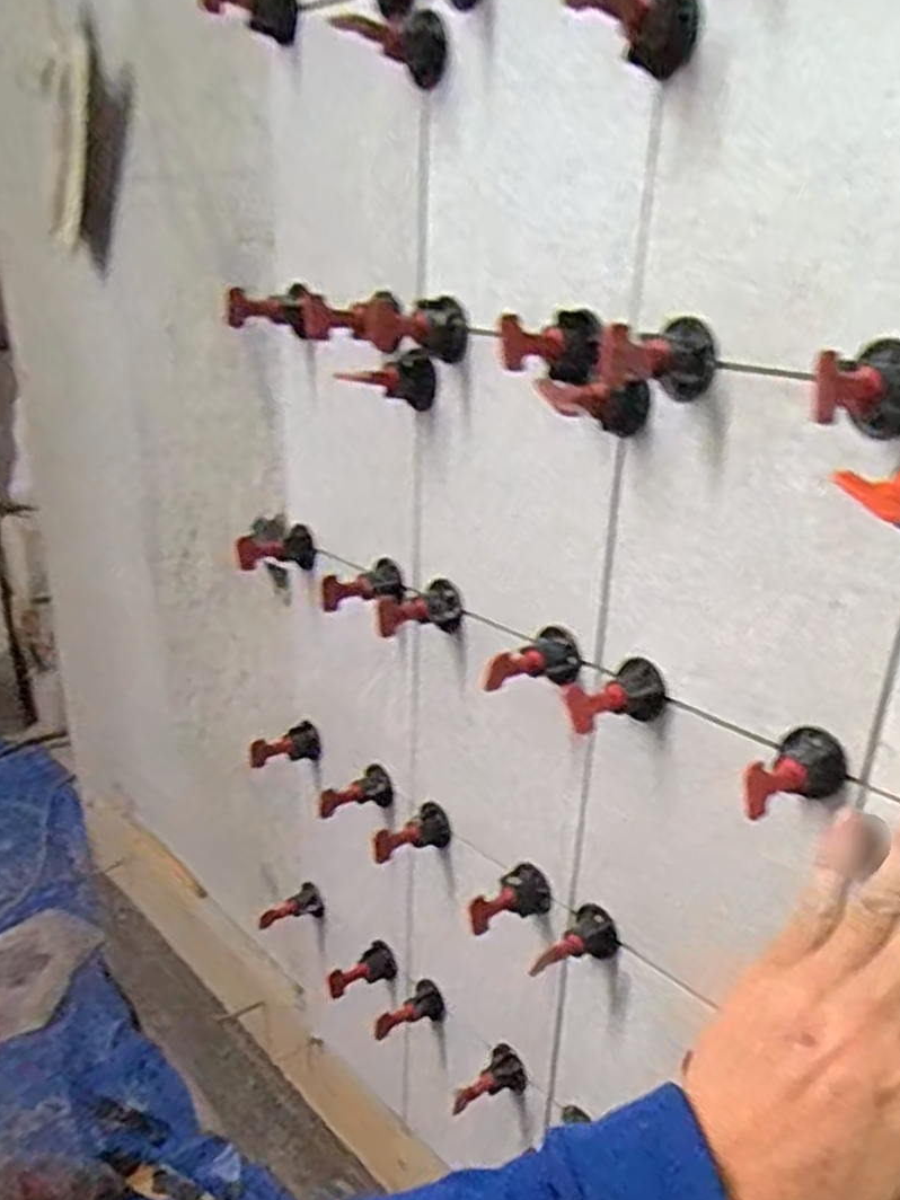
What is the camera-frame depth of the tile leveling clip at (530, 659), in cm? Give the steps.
Edges: (486, 669), (583, 662)
Physical size across the view ≈ 5.0 cm
Size in the image = √((583 - 486)² + (669 - 662)²) = 97 px
Focal length ≈ 890 px
Depth = focal length · physical size / size in the image = 890 · 5.0 / 97 = 45.9 cm
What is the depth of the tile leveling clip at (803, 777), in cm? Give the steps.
Edges: (743, 787), (847, 758)
Physical size across the view ≈ 4.4 cm
Size in the image = √((847 - 743)² + (787 - 758)²) = 108 px
Depth = focal length · physical size / size in the image = 890 · 4.4 / 108 = 36.3 cm
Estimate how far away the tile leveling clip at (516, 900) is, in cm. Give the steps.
Edges: (467, 911), (550, 886)
Physical size across the view ≈ 5.0 cm
Size in the image = √((550 - 467)² + (911 - 886)²) = 87 px
Depth = focal length · physical size / size in the image = 890 · 5.0 / 87 = 51.1 cm
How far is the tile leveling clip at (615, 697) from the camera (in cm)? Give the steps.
Edges: (567, 714), (665, 683)
Physical size across the view ≈ 4.8 cm
Size in the image = √((665 - 567)² + (714 - 683)²) = 103 px
Depth = focal length · physical size / size in the image = 890 · 4.8 / 103 = 41.5 cm
